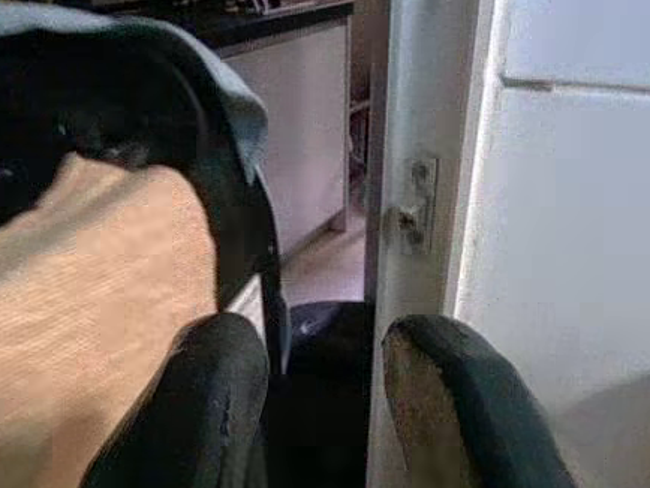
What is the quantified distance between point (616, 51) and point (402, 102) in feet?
0.307

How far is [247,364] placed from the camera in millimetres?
85

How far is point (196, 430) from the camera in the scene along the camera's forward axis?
66 mm

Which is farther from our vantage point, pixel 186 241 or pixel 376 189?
pixel 376 189

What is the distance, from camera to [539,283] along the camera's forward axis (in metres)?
0.336

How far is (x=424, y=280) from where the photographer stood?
1.155 feet

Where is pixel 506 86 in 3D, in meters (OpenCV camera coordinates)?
(0.084, -0.073, 0.295)

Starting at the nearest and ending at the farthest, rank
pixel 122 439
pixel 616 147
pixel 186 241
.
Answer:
pixel 122 439, pixel 186 241, pixel 616 147

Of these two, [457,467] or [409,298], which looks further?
[409,298]

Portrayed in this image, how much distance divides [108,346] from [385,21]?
0.202 m

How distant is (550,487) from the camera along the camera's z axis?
0.203 feet

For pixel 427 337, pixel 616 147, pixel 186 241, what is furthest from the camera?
pixel 616 147

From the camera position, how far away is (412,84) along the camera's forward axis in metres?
0.304

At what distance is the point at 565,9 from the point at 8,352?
253 millimetres

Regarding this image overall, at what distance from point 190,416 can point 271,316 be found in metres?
0.236

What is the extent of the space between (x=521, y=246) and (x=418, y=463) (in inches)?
10.26

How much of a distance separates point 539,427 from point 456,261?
27.9 centimetres

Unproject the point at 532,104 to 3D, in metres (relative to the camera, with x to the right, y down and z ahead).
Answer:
(0.095, -0.065, 0.295)

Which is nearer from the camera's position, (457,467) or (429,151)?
(457,467)

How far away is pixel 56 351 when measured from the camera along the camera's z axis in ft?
0.529

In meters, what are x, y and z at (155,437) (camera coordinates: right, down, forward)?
(-0.019, 0.021, 0.065)

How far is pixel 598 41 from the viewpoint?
273 mm

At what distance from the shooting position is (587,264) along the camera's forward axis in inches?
12.62
